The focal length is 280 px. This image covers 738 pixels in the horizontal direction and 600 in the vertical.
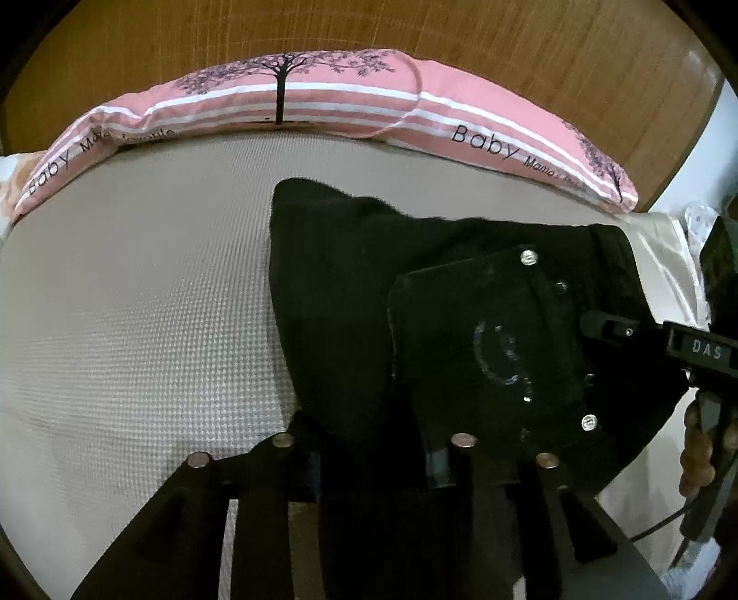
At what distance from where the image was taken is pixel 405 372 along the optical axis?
11.9 centimetres

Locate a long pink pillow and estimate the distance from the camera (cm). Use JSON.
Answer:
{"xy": [322, 101], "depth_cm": 22.1}

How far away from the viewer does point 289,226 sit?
0.13 m

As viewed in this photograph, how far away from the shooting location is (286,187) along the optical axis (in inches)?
5.55

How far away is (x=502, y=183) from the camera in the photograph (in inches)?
11.90

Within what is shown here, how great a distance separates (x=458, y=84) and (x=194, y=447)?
40.3 cm

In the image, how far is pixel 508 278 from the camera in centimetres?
14.6

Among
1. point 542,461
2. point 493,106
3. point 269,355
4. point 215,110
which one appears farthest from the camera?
point 493,106

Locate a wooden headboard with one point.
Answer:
[415, 33]

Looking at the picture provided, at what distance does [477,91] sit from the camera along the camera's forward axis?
9.71 inches

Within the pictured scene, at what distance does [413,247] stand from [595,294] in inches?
5.20

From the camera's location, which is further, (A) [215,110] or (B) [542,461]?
(A) [215,110]

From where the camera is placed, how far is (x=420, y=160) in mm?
280

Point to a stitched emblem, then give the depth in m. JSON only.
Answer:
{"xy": [502, 350], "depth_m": 0.130}

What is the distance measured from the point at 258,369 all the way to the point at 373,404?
0.221 feet

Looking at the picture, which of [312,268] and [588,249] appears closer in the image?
[312,268]

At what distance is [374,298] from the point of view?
0.400 feet

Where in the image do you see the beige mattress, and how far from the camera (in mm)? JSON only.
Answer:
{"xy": [138, 323], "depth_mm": 129}

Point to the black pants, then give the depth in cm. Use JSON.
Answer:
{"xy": [461, 323], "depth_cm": 13.1}

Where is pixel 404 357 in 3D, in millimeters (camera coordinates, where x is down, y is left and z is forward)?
(19, -15, 121)

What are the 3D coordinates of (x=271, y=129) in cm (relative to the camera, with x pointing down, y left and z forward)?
(-20.1, 10.7, 24.8)

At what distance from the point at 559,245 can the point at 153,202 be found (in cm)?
31.8
